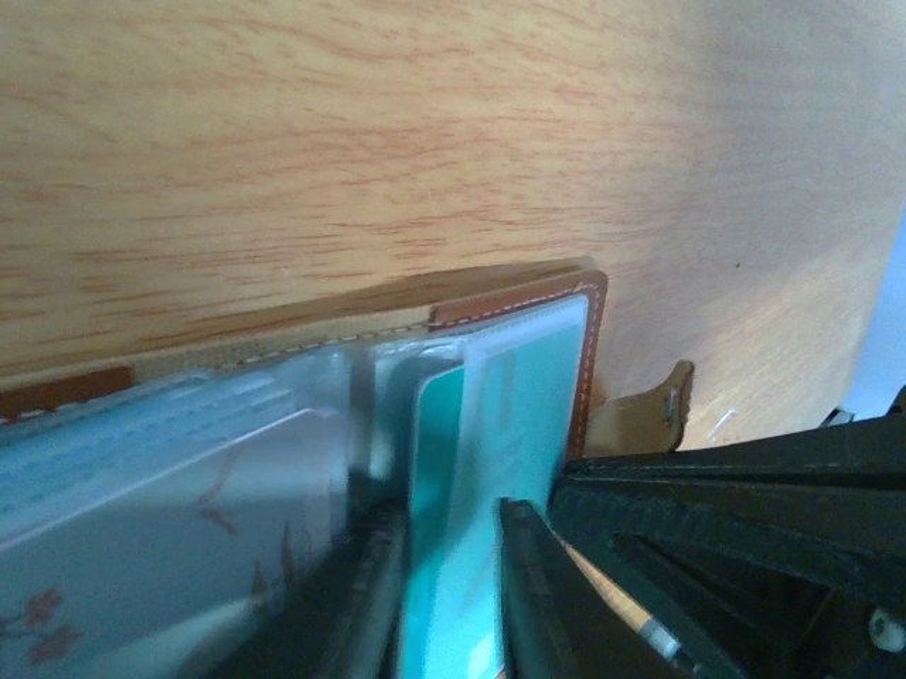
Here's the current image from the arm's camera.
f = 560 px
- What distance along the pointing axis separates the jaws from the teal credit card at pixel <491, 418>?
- about 1.6 centimeters
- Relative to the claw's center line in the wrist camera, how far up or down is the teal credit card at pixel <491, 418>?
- 1.3 centimeters up
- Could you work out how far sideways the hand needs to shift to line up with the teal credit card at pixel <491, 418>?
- 0.7 centimeters to the right
